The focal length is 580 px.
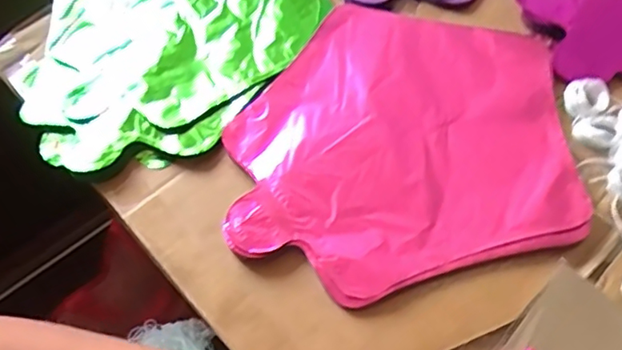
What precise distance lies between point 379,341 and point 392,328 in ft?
0.036

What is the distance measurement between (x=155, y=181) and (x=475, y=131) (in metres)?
0.230

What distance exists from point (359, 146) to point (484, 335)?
0.150m

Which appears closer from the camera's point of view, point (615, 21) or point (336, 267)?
point (336, 267)

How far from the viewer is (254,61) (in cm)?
46.0

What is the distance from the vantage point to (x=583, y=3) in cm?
47.0

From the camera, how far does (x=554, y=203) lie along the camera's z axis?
0.365 metres

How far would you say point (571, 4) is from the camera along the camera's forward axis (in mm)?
468

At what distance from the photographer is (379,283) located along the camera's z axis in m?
0.347

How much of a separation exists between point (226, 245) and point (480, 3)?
0.988ft

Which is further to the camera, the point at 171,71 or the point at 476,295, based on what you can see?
the point at 171,71

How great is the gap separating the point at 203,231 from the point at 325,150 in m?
0.099

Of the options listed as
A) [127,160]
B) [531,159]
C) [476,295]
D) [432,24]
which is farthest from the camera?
[432,24]

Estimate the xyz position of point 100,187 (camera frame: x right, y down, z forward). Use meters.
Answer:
(-0.152, 0.009, 0.421)

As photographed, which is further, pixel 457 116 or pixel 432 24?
pixel 432 24

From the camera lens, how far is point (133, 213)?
1.336 ft

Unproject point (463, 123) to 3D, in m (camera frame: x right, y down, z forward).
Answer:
(0.109, -0.036, 0.410)

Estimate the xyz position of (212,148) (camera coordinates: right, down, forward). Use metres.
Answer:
(-0.071, -0.019, 0.423)

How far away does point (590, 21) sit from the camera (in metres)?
0.458

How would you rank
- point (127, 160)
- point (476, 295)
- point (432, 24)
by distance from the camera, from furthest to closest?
point (432, 24) → point (127, 160) → point (476, 295)

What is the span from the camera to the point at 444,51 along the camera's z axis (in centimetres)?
44.8

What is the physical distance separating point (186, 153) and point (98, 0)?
0.208 metres

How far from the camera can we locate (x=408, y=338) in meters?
0.337
